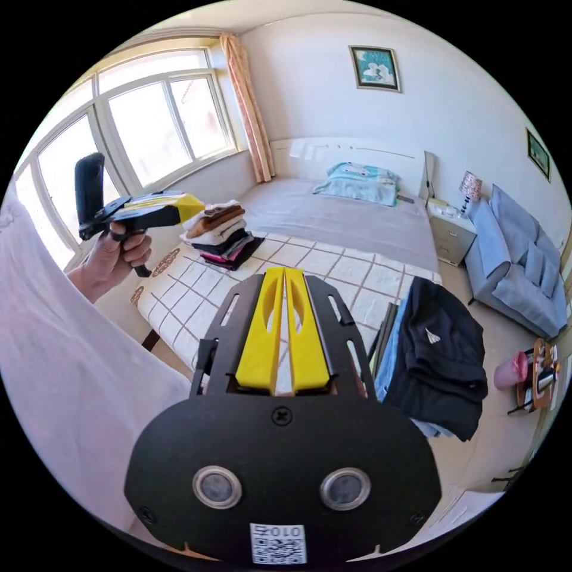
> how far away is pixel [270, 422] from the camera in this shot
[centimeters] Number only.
4.3
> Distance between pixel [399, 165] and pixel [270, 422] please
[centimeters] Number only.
225.3
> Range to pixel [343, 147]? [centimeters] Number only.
146.4
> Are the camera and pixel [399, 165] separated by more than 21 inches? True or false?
True.
